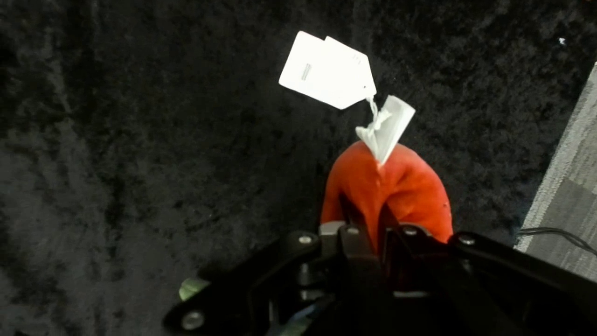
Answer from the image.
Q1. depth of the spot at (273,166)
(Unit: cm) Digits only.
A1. 20.7

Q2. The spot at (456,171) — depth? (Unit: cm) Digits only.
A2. 22.5

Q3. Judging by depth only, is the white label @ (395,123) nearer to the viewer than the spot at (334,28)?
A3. yes

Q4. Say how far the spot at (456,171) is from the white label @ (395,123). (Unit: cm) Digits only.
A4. 9.6

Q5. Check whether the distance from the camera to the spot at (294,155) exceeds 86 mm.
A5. yes

